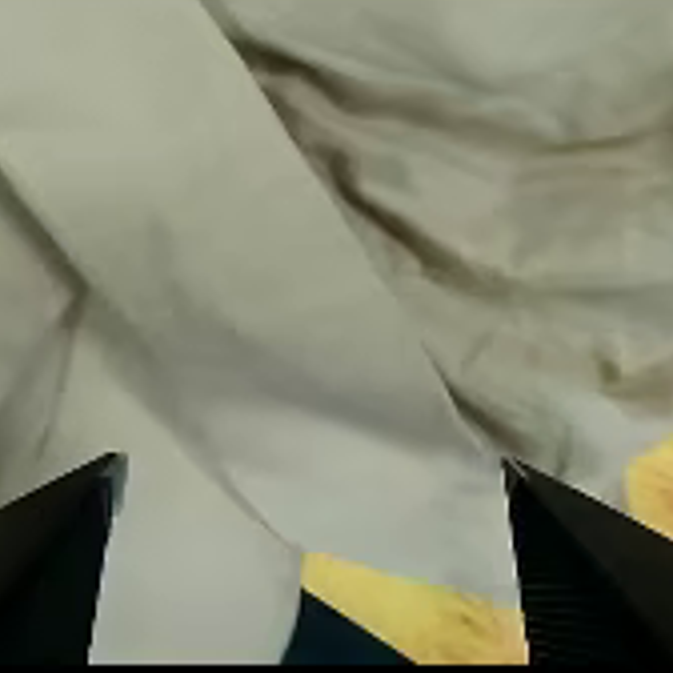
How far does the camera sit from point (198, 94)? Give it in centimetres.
It's about 24.2 centimetres away.
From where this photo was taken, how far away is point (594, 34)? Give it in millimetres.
Estimated at 242 millimetres.
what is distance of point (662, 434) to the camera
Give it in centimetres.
24.7 centimetres, roughly.
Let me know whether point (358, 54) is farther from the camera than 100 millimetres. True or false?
true
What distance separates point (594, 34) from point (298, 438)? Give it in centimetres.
Roughly 13.3 centimetres in a straight line.
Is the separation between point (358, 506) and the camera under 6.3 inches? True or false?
false
